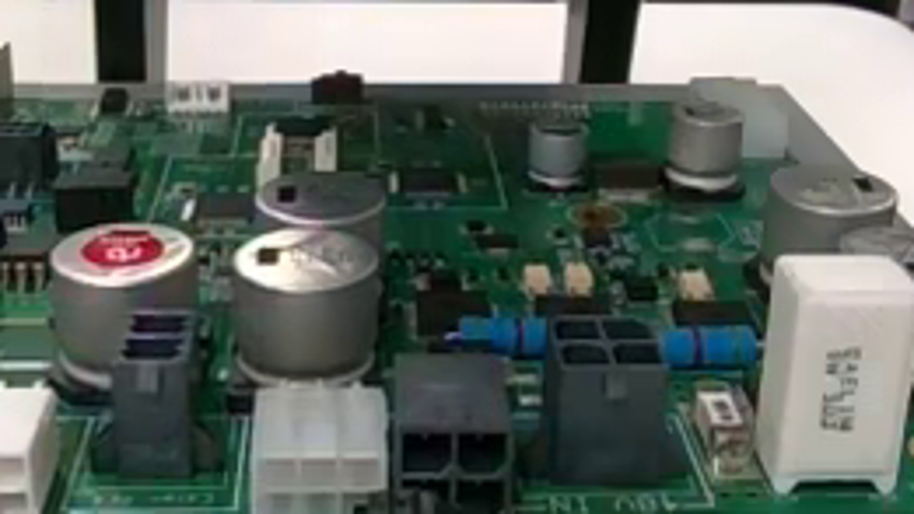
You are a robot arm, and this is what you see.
**Question:** From the camera's view, is the claim 'the black socket is not right of the white relay block at pixel x=838, y=368' mistaken?
**Answer:** no

**Question:** Were the wrist camera rolled upside down about its lens axis, would the white relay block at pixel x=838, y=368 show up to the left or right of the black socket?
**Answer:** left

